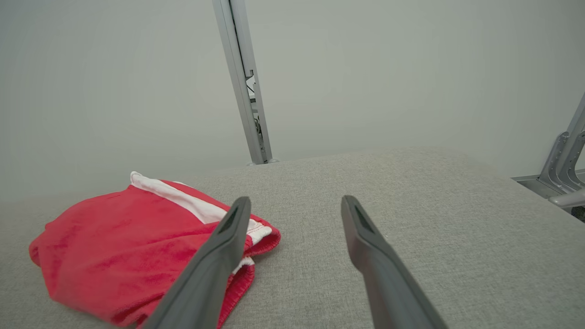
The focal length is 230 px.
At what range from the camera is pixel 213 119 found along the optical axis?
65.2 cm

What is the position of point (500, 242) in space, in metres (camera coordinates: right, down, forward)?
(0.198, 0.057, 0.206)

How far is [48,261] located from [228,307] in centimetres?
17.8

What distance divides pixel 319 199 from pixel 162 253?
17.9cm

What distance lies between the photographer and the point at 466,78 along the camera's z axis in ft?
1.999

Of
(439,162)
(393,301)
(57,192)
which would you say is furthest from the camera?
(57,192)

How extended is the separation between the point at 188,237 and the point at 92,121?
2.299 ft

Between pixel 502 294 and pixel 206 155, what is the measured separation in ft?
2.333

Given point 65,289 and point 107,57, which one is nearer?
point 65,289

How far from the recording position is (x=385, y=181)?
0.315m

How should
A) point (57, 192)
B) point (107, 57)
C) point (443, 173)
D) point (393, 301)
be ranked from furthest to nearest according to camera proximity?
point (57, 192) → point (107, 57) → point (443, 173) → point (393, 301)

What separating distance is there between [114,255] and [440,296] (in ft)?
0.847

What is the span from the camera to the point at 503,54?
57.6 centimetres

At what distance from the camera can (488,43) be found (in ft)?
1.853

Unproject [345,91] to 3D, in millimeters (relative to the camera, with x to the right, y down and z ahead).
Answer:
(149, -254, 627)

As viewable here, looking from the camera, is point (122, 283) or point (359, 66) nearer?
point (122, 283)

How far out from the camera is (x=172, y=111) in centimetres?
63.5

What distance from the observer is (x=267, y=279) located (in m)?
0.195

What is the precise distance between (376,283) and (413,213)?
21.4 centimetres

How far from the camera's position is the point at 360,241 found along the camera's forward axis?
8.0cm

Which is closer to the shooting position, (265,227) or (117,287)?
(117,287)

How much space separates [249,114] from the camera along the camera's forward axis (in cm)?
65.7

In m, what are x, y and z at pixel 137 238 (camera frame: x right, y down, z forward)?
(-0.142, 0.052, 0.206)
